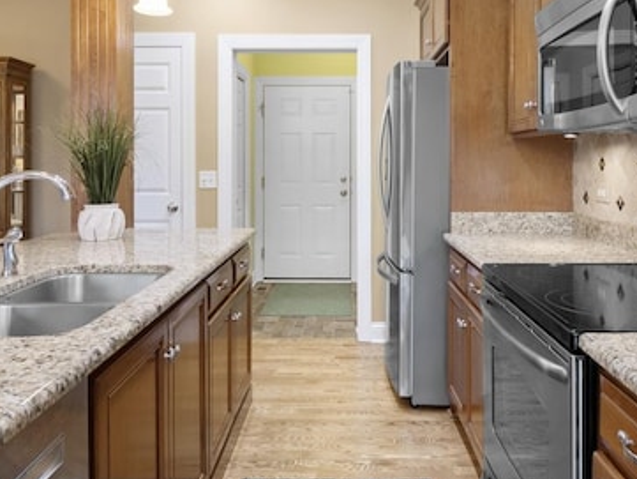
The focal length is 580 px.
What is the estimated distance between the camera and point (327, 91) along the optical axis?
550cm

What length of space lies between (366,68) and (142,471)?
2.94 m

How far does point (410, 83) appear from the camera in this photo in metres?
2.68

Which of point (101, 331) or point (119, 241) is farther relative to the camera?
point (119, 241)

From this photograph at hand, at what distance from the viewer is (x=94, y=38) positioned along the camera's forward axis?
2574mm

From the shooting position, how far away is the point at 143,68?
378 centimetres

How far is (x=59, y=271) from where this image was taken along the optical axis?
1.80m

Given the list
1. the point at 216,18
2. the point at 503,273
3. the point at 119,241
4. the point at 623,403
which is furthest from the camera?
the point at 216,18

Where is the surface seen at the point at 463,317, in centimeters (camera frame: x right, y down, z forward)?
(60, 31, 242)

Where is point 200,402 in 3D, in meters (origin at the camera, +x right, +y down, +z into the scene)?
(-0.37, 0.51, 1.93)

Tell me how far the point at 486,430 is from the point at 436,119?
1389mm

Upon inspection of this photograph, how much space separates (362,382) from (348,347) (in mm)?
597

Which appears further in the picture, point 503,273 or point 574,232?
point 574,232

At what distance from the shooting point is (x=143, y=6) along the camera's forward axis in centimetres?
268

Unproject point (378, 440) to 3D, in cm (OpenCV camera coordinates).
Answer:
(26, 85, 260)

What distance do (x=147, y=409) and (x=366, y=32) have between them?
2.97 metres

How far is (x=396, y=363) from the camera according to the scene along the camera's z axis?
2.99 metres

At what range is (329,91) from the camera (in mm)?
5501

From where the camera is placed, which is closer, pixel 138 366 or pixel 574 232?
pixel 138 366

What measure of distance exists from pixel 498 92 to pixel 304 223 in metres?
3.24

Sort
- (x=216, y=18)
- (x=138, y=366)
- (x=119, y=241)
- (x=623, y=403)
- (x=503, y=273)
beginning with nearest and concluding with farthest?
1. (x=623, y=403)
2. (x=138, y=366)
3. (x=503, y=273)
4. (x=119, y=241)
5. (x=216, y=18)

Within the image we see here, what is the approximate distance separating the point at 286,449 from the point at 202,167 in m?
2.00

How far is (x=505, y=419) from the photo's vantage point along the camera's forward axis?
1.70 m
